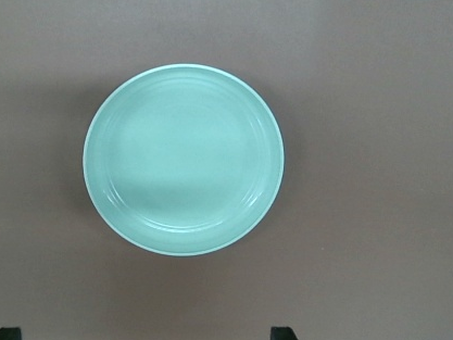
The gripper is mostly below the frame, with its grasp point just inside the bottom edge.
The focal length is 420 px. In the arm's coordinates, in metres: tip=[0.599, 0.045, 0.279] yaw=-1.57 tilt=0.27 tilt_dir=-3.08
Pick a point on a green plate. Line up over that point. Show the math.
Green plate: pixel (184, 148)
Spot straight below the gripper: (158, 140)
Gap right in the image ≈ 0.026 m
Gap up in the image ≈ -0.008 m
Image right, in the arm's axes = (cos(yaw), sin(yaw)) = (cos(-1.57), sin(-1.57)) = (0.001, -1.000)
Image up, in the arm's axes = (-sin(yaw), cos(yaw)) = (1.000, 0.001)
Move = gap right * image right + gap up * image up = 0.026 * (0.001, -1.000) + (-0.008) * (1.000, 0.001) = (-0.008, -0.026) m
New position = tip + move = (0.599, 0.045) + (-0.008, -0.026) = (0.591, 0.019) m
Distance to move = sqrt((-0.008)^2 + (-0.026)^2) = 0.027 m
Lined up to begin with (within 0.02 m)? 0.027 >= 0.02, so no
